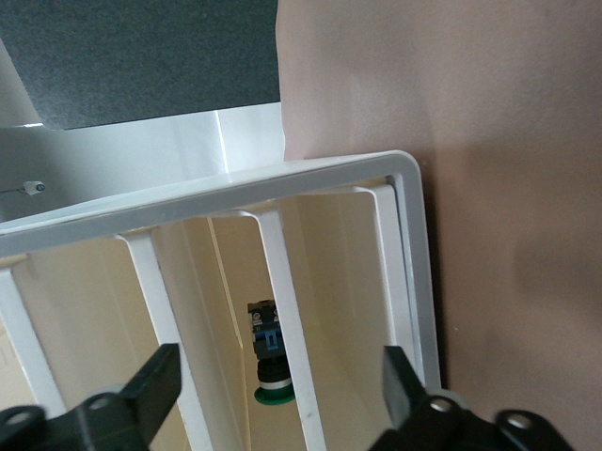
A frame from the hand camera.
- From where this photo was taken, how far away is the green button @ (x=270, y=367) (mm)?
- 290 millimeters
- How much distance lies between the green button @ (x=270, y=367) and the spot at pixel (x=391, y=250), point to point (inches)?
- 5.8 inches
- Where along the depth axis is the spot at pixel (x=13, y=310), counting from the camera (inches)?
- 7.0 inches
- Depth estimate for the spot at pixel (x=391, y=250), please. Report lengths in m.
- 0.214 meters
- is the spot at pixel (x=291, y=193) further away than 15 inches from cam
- nope
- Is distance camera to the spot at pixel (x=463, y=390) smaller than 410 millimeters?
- yep
